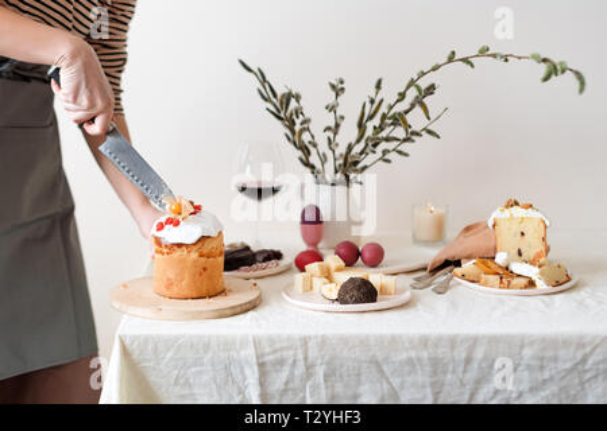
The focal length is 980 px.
Query: Please work out how wide the wine glass at pixel column 258, row 175 is. (in m)
Result: 0.08 m
Query: I'd like the real length of the white ceramic plate at pixel column 337, row 307, please. (in m)
Result: 0.21 m
Query: Okay, and how long is the wine glass at pixel column 258, row 175? (in m)
Result: 0.20 m
Query: Planning a pinch grasp: is the small candle at pixel column 428, row 224 narrower than the 0.03 m finger gap? Yes or no?
Result: No
